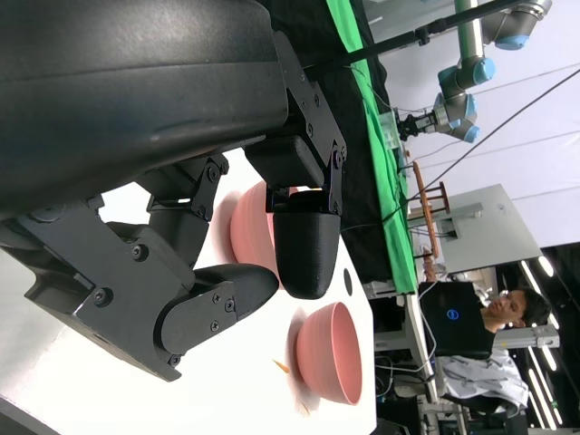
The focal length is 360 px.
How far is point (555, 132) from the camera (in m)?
2.202
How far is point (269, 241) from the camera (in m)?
0.308
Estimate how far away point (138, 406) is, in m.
0.210
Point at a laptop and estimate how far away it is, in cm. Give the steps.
Location: (449, 305)
Opposite edges: (444, 282), (467, 357)
Apparent size = √((467 − 444)² + (357 − 282)²) = 78 px
Physical size ≈ 36.5 cm
Depth = focal length × physical size ÷ apparent size = 360 × 36.5 ÷ 78 = 168.5 cm
